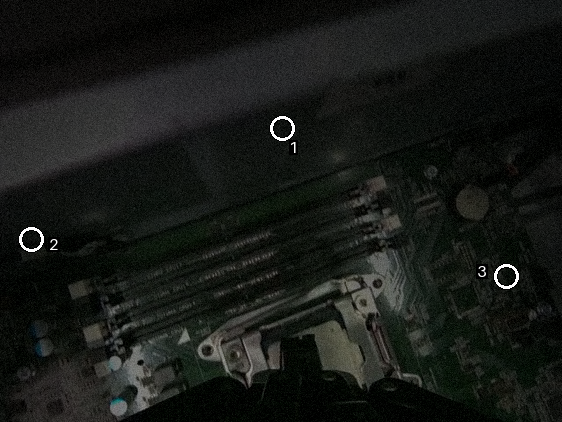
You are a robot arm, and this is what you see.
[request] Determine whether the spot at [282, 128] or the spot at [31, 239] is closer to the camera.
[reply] The spot at [282, 128]
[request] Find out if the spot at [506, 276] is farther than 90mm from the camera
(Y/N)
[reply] Y
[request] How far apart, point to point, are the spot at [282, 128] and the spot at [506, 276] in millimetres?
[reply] ~179mm
